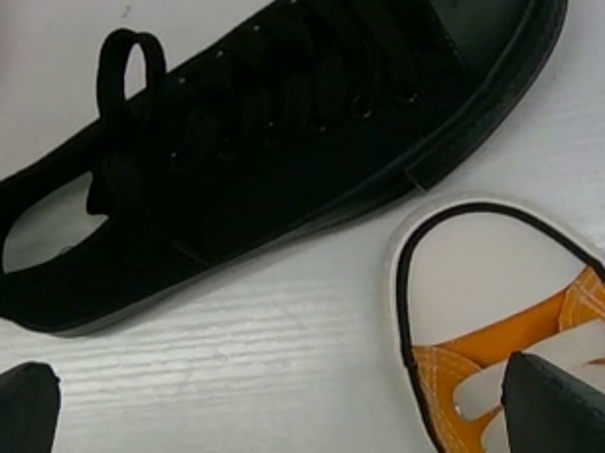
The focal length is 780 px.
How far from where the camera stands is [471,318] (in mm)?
251

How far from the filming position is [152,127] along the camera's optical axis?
0.251 m

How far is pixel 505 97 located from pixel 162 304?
0.516 ft

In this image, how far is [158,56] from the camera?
236 mm

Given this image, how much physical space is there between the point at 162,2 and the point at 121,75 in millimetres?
118

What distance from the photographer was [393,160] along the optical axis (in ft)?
0.917

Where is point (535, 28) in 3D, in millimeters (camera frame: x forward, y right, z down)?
(271, 80, -68)

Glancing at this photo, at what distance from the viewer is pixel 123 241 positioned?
0.268m

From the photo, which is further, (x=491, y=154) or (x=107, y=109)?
(x=491, y=154)

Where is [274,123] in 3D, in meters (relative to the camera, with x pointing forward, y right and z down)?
(0.263, -0.009, -0.034)

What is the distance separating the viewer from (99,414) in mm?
320

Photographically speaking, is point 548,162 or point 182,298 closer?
point 548,162

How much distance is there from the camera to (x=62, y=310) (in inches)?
11.34

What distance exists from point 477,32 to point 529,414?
6.71 inches

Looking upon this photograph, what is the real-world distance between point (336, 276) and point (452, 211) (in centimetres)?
6.4

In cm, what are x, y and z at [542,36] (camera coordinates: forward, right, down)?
(27.6, 8.4, -6.6)

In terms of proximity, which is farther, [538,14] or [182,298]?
[182,298]

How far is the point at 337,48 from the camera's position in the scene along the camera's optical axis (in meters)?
0.269

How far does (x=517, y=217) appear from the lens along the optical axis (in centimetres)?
26.2

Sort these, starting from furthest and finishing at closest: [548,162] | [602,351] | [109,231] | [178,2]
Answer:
[178,2] → [548,162] → [109,231] → [602,351]

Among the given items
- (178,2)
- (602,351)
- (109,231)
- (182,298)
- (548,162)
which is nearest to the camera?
(602,351)

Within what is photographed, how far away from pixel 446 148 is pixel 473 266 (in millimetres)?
50

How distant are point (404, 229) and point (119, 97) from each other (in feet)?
0.342
